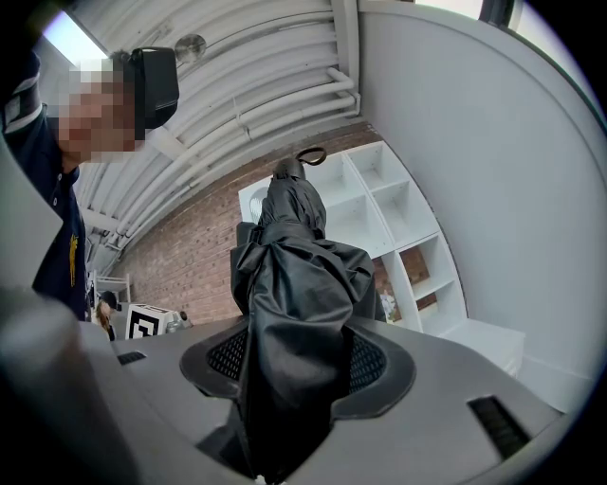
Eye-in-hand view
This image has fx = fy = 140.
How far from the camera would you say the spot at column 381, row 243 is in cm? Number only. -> 72.1
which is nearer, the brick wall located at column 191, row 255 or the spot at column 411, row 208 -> spot at column 411, row 208
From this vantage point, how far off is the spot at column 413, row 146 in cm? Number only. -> 81.5
